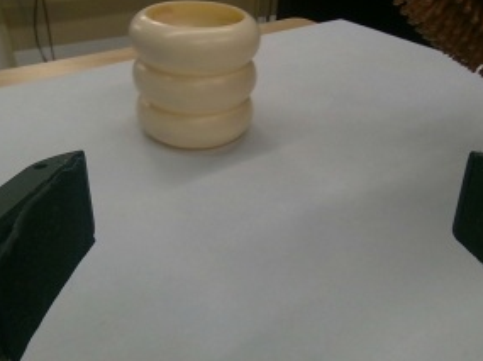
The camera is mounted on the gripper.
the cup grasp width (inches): 3.8
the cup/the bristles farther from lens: cup
